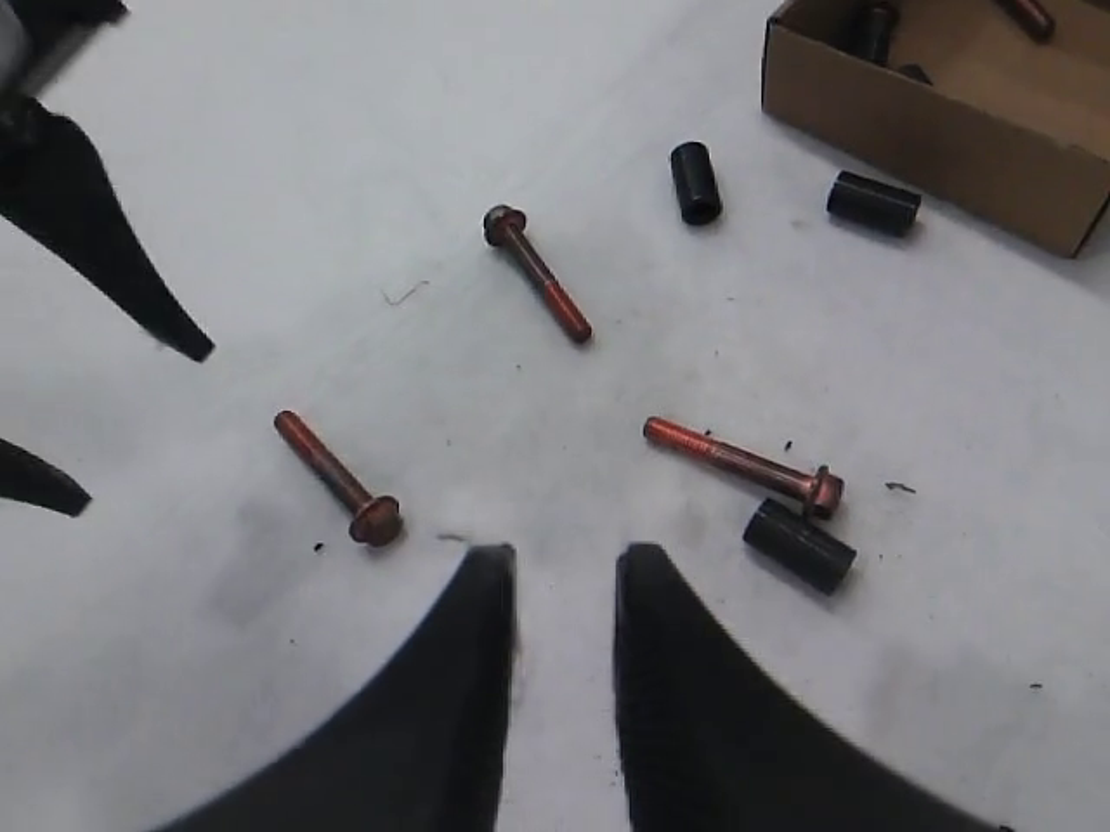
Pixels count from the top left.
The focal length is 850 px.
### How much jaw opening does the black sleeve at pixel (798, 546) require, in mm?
The breadth of the black sleeve at pixel (798, 546) is about 17mm.

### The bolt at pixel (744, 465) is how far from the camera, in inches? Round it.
The estimated depth of the bolt at pixel (744, 465) from the camera is 12in.

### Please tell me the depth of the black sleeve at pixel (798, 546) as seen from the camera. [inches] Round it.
Relative to the camera, the black sleeve at pixel (798, 546) sits at a depth of 11in.

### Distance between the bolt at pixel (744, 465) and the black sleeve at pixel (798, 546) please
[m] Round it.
The distance of the bolt at pixel (744, 465) from the black sleeve at pixel (798, 546) is about 0.04m.

